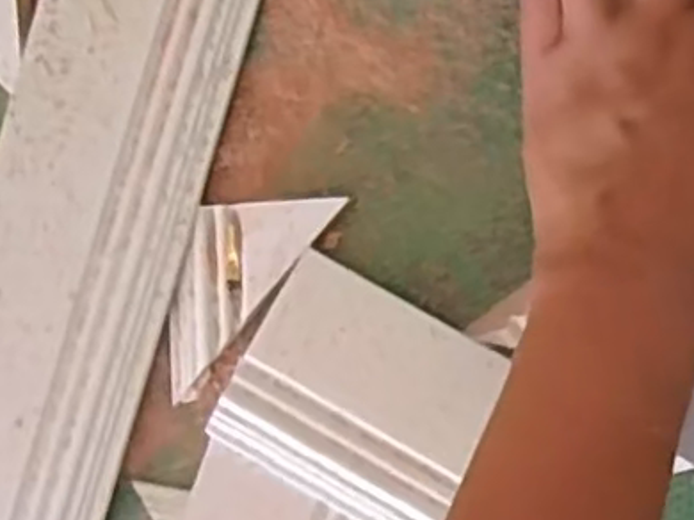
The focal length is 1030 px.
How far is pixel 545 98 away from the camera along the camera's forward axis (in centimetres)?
37.1

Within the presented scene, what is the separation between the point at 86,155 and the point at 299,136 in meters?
0.101

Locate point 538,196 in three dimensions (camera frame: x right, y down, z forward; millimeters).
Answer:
(71, -23, 376)

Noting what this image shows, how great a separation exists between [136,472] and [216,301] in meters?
0.094

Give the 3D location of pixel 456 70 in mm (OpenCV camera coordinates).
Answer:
(52, -89, 484)

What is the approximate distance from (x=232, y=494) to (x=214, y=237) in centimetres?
12.1

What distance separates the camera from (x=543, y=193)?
1.221 ft

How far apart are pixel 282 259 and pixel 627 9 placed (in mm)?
208

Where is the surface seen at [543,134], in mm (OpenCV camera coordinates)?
(72, -46, 372)

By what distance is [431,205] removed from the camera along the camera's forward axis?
19.25 inches

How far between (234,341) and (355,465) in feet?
0.278

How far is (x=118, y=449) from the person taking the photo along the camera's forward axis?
0.501 meters

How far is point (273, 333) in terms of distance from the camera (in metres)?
0.481

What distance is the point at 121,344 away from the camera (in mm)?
498

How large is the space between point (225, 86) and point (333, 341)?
0.132 m

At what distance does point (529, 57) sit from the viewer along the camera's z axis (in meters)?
0.375

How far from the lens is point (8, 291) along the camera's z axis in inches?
19.84

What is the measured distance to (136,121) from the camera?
0.493 m
